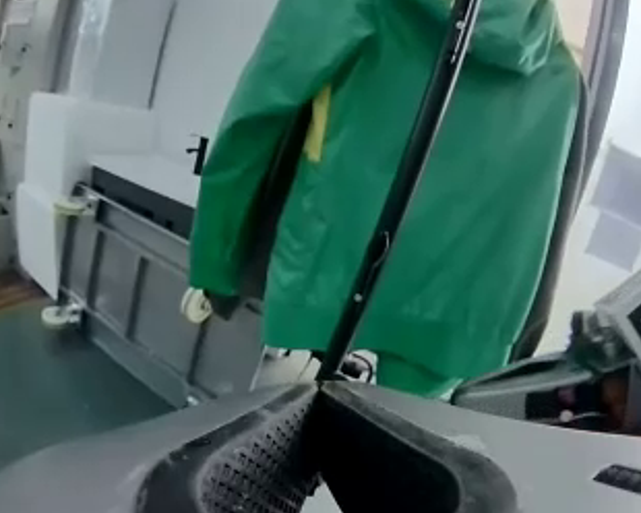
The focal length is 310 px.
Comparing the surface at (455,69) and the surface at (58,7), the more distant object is the surface at (58,7).
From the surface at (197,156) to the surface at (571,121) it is 135.5cm.
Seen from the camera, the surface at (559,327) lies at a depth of 136.9cm.
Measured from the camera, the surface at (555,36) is 32.5cm away.
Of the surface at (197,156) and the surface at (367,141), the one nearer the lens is the surface at (367,141).
